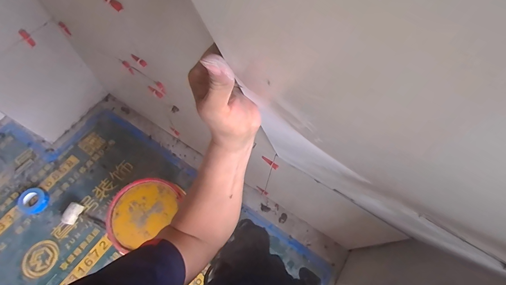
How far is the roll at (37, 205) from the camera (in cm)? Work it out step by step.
Opposite edges: (17, 201), (49, 201)
Actual size ≈ 16.8 cm
Size in the image = 49 − 17 = 32 px
Focal length ≈ 260 px
Distance = focal length × actual size ÷ size in the image = 260 × 16.8 ÷ 32 = 136.5 cm
